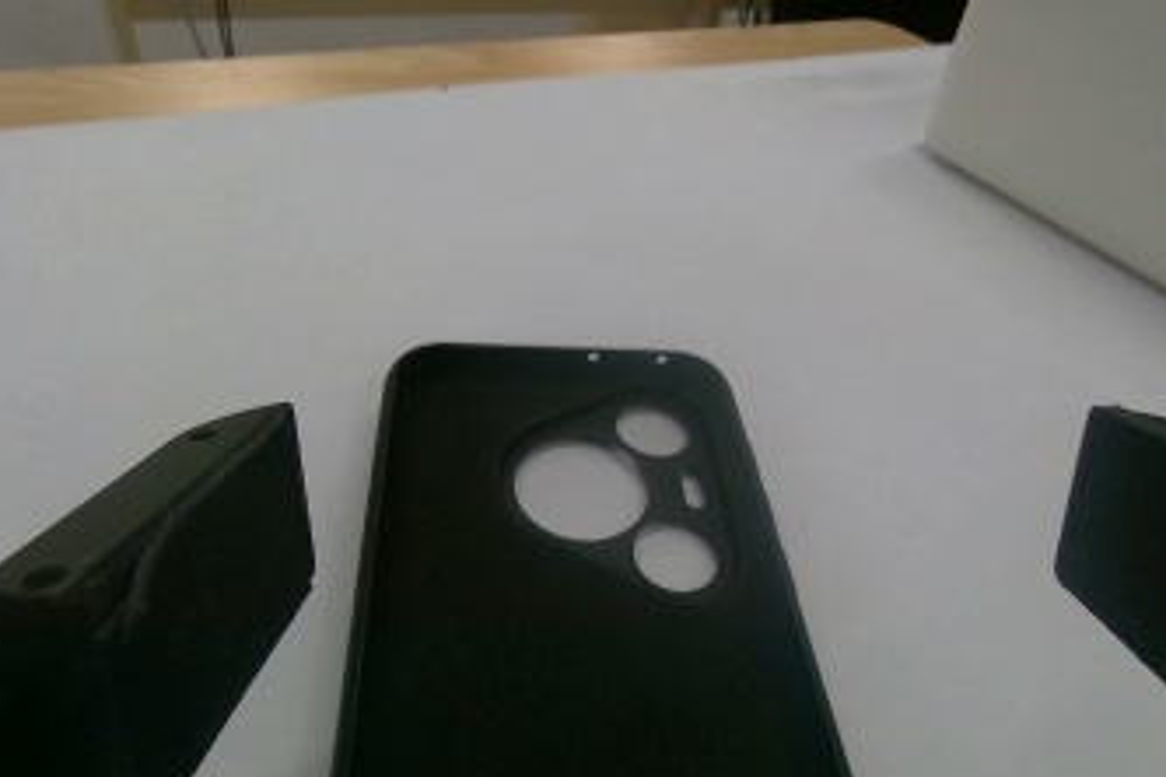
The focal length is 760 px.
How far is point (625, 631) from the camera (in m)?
0.141
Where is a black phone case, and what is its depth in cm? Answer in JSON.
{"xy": [579, 705], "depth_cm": 13.0}
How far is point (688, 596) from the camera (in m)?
0.148
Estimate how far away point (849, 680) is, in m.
0.143
